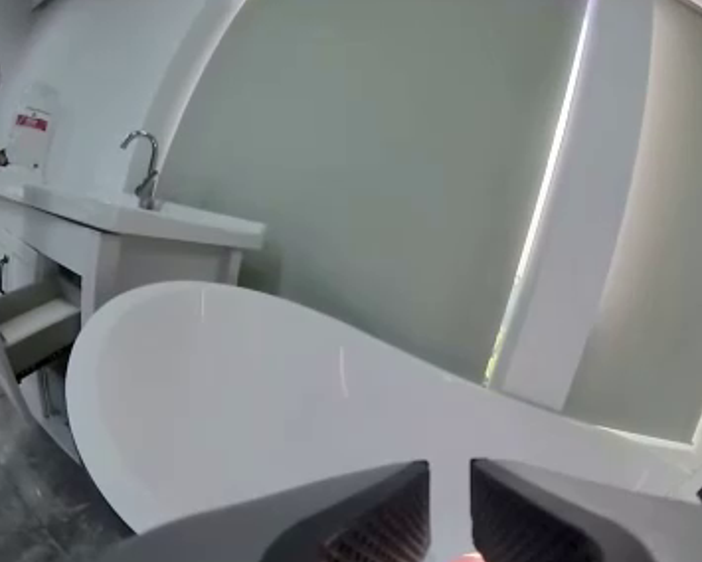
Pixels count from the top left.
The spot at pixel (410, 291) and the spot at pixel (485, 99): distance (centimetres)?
My estimate is 71.2 cm.

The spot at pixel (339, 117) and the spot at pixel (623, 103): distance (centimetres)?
My estimate is 95.4 cm.

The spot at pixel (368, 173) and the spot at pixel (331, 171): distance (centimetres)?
My estimate is 13.5 cm.

